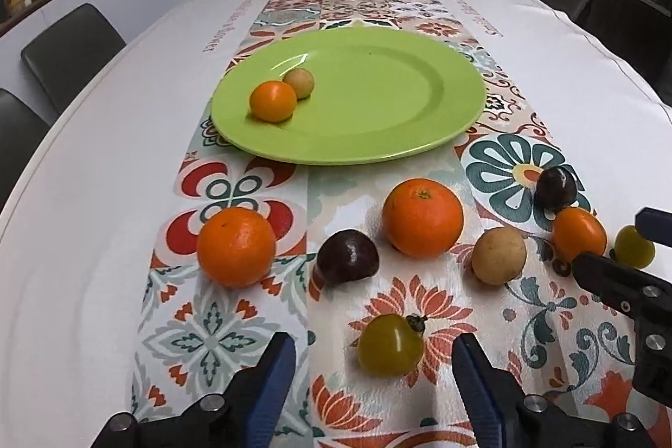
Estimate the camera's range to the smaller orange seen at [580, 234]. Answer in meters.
0.153 meters
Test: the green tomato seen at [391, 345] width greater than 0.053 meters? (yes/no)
no
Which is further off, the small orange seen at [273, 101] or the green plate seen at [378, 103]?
the green plate
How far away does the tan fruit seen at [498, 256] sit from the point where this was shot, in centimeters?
14.8 centimeters
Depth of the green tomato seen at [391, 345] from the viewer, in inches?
4.9 inches
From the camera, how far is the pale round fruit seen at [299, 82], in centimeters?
22.6 centimeters
